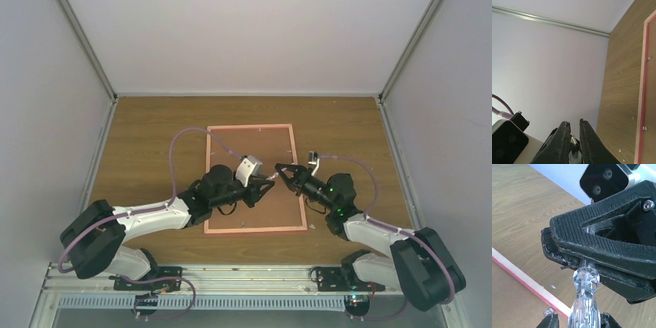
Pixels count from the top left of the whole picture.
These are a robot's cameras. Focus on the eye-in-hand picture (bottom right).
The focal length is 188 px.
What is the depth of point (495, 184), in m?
0.478
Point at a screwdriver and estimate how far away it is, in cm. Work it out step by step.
Position in the image: (583, 323)
Edges: (569, 315), (600, 315)
Size in pixels = 600 − 569 = 31 px
Physical size ≈ 1.3 cm
Distance from the camera = focal length × physical size / size in pixels = 188 × 1.3 / 31 = 7.9 cm
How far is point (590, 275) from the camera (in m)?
0.092
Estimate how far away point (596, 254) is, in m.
0.092
